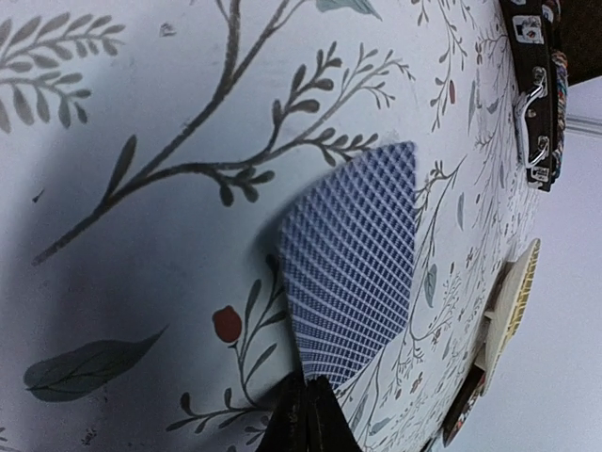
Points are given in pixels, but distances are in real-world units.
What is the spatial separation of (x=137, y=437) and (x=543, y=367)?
632 mm

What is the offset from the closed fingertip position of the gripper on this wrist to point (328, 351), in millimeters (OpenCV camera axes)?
(7, -12, 2)

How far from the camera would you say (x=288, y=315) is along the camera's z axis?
0.277 feet

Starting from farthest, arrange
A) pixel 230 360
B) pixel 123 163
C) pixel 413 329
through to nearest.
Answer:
pixel 413 329
pixel 230 360
pixel 123 163

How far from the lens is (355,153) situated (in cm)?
8.8

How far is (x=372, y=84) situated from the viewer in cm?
8.7

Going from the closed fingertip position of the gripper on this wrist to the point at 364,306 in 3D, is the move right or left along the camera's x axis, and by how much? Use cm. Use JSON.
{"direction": "right", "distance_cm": 1.9}

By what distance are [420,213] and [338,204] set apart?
0.058 m

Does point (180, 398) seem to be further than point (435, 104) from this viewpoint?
No

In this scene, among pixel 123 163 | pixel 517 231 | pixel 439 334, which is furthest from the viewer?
pixel 517 231

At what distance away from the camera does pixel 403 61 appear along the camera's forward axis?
9.6 cm

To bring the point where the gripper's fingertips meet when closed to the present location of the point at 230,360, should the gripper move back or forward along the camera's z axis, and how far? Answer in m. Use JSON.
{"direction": "back", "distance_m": 0.020}

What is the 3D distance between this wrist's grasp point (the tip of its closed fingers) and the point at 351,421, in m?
0.062

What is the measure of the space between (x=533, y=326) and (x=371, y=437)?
49.9 centimetres

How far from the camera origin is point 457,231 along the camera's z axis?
6.56 inches

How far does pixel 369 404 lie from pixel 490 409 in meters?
0.501

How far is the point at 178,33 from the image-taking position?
0.048 metres

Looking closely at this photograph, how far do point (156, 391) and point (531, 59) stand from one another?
319 mm

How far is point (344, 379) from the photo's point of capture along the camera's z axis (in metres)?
0.107

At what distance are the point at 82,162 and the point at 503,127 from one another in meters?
0.263

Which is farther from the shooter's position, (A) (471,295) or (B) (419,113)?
(A) (471,295)

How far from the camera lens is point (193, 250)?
0.061 metres

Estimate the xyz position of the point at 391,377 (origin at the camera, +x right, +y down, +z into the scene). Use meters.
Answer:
(0.047, 0.080, 0.151)

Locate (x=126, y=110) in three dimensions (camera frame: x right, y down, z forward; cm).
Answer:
(-2.9, -1.9, 4.6)

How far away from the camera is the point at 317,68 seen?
72 mm

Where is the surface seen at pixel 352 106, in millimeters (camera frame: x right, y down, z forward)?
(14, -32, 83)

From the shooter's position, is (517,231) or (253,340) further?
(517,231)
